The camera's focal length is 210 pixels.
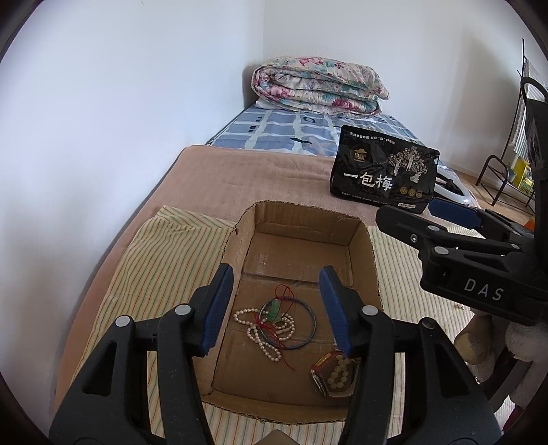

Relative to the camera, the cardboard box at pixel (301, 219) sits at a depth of 309 mm.
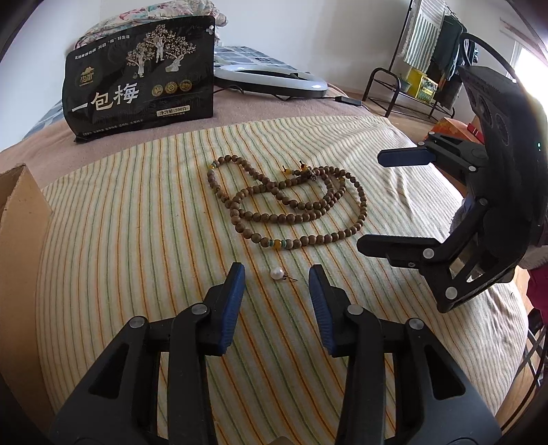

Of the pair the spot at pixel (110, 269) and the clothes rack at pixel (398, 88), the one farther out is the clothes rack at pixel (398, 88).
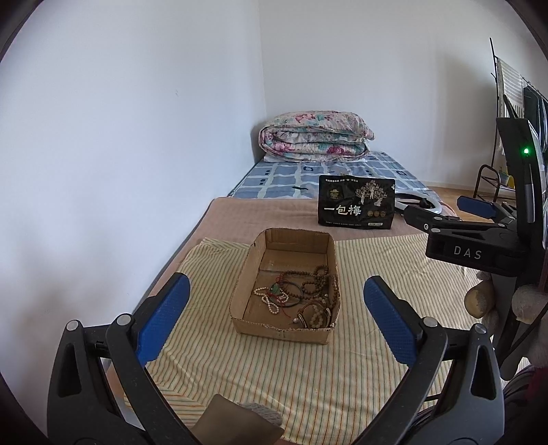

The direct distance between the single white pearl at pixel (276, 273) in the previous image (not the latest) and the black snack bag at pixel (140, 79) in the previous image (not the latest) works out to 286 mm.
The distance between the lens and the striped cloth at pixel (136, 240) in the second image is 129 mm.
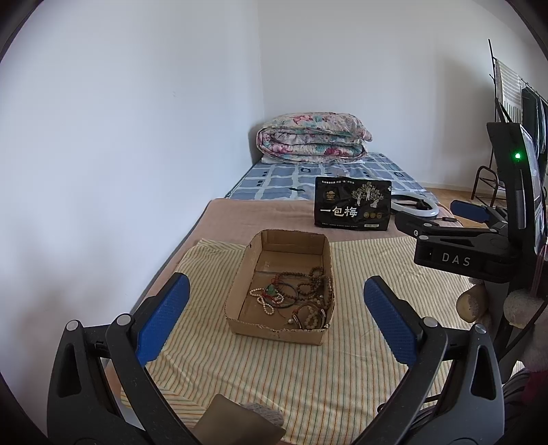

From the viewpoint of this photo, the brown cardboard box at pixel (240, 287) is 385 mm away.
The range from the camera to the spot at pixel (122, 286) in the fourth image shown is 352 mm.
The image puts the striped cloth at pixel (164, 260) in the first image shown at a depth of 279 mm.
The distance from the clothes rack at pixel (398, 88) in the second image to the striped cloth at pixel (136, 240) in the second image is 1853 mm.
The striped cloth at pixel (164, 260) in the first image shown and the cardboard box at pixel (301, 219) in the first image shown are 215 mm apart.
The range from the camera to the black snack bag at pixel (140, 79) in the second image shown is 191 mm.
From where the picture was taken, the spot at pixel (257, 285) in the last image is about 432 mm away.
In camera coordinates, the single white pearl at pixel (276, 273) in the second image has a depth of 132 mm.
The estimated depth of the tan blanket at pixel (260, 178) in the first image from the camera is 468 mm.
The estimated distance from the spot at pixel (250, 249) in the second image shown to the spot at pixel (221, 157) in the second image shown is 98 mm.
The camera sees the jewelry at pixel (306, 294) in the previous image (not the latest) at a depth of 397 mm.
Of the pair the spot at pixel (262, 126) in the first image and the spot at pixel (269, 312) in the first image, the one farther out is the spot at pixel (262, 126) in the first image.
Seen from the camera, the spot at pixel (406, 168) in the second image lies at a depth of 254 mm.
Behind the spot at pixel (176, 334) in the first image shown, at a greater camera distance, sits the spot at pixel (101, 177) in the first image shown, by 203 mm.
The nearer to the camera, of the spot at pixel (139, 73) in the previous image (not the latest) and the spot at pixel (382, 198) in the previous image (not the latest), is the spot at pixel (139, 73) in the previous image (not the latest).
